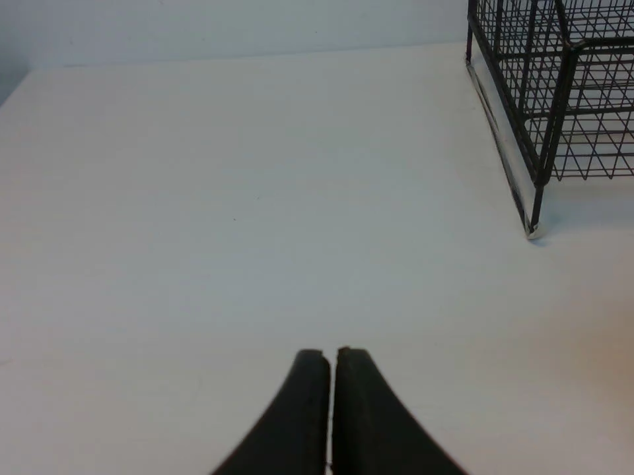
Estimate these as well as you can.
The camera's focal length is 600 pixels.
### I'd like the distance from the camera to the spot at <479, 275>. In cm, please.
33 centimeters.

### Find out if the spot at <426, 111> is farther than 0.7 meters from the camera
Nope.

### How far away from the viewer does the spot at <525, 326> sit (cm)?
30 centimeters.

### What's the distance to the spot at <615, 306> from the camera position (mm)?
305 millimeters.

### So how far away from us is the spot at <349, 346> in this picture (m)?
0.30 meters.

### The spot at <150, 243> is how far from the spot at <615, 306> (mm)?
262 millimeters.

